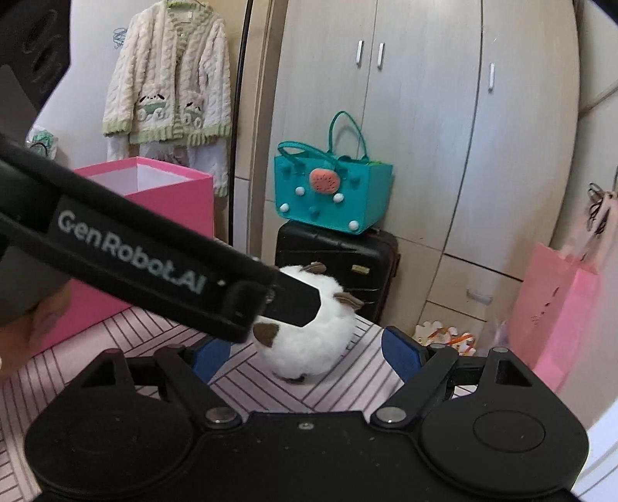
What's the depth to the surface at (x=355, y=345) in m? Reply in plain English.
The z-distance from the camera to the surface at (x=355, y=345) is 0.249 m.

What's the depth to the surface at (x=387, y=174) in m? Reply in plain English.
The z-distance from the camera to the surface at (x=387, y=174) is 0.823 m.

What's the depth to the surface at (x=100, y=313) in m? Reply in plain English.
The z-distance from the camera to the surface at (x=100, y=313) is 0.214 m.

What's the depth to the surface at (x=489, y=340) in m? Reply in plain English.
The z-distance from the camera to the surface at (x=489, y=340) is 0.794 m.

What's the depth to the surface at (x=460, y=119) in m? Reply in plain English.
The z-distance from the camera to the surface at (x=460, y=119) is 0.688 m.

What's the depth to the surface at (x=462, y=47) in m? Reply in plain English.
The z-distance from the camera to the surface at (x=462, y=47) is 0.581 m.

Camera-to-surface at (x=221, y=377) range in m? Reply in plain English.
The estimated depth of the surface at (x=221, y=377) from the camera is 0.199 m.

